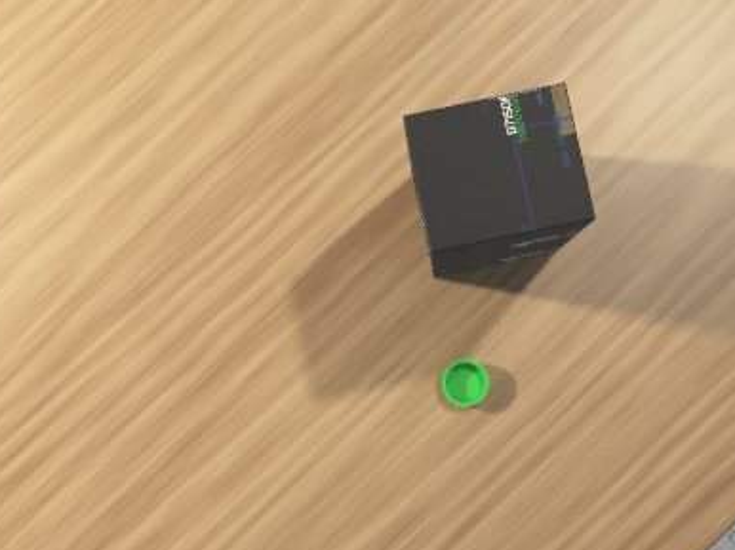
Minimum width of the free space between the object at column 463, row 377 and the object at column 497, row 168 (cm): 5.9 centimetres
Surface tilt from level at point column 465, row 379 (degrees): 0 deg
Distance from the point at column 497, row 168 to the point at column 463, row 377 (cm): 25.6 centimetres
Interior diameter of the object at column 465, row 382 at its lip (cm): 2.7 centimetres
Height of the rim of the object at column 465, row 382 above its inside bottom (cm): 1.1 centimetres
